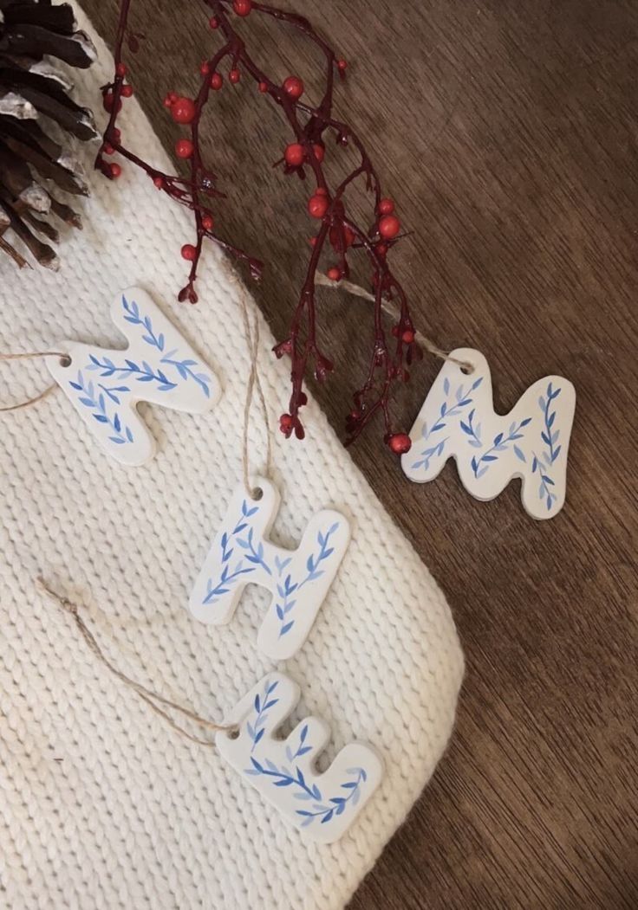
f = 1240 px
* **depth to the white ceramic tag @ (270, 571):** 46.1 centimeters
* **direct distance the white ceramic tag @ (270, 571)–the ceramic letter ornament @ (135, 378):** 8.8 centimeters
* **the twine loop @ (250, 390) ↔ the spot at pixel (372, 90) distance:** 14.4 centimeters
